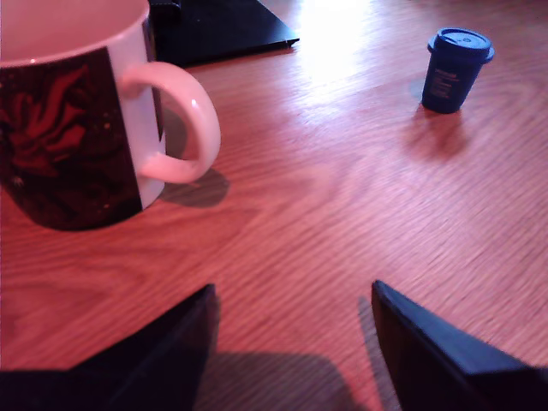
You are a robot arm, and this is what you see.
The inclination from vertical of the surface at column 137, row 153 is 2°.
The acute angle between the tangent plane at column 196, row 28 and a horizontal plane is 1°.
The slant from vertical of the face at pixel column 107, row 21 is 11°.
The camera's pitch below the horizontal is 45°.
